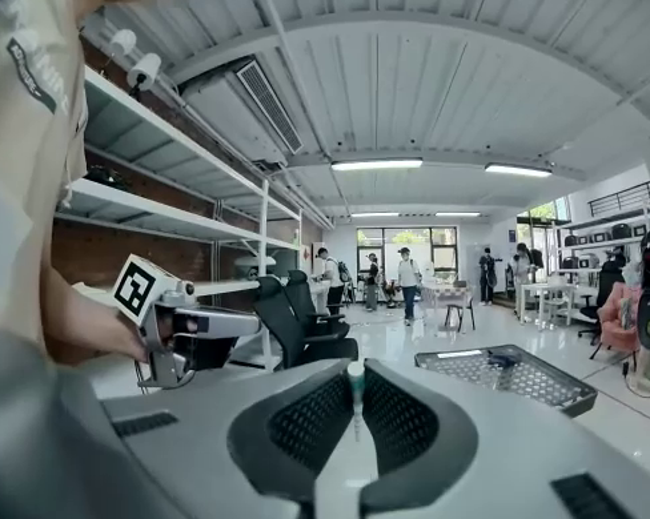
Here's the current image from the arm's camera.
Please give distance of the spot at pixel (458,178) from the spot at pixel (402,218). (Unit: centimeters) around 188.9 cm
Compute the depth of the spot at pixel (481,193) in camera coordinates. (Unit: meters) around 3.671 m
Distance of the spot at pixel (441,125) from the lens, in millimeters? around 1983 mm
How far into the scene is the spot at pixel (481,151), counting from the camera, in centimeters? around 225.7 cm
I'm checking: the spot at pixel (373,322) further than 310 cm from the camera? yes
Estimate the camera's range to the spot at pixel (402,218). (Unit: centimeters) around 496.6 cm
